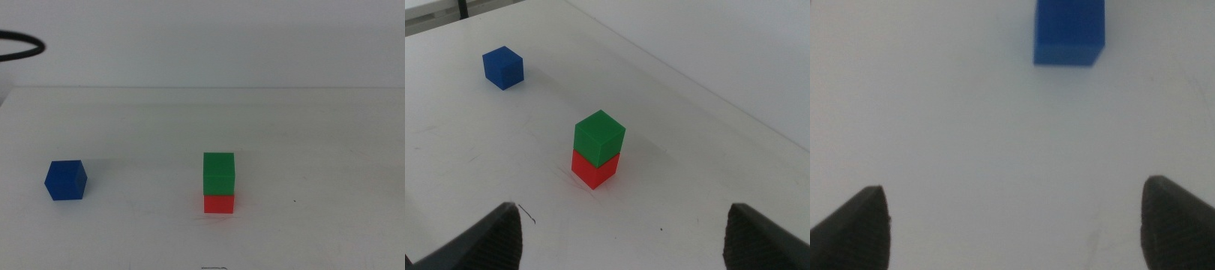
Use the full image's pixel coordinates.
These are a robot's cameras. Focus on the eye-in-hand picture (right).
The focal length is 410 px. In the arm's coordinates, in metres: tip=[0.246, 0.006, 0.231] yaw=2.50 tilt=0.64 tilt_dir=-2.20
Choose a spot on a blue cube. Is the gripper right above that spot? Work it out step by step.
Blue cube: at (1069, 23)
Where the gripper would land: (1021, 211)
Error right in the picture ≈ 0.041 m
Error up in the picture ≈ 0.131 m
Picture right, in the arm's axes = (cos(yaw), sin(yaw)) = (cos(2.50), sin(2.50)) = (-0.801, 0.598)
Picture up, in the arm's axes = (-sin(yaw), cos(yaw)) = (-0.598, -0.801)
Move = error right * picture right + error up * picture up = 0.041 * (-0.801, 0.598) + 0.131 * (-0.598, -0.801) = (-0.111, -0.080) m
Goal = tip + move = (0.246, 0.006) + (-0.111, -0.080) = (0.135, -0.074) m
Length of the move = sqrt((-0.111)^2 + (-0.080)^2) = 0.137 m
Lined up (within 0.02 m)? 0.137 >= 0.02, so no
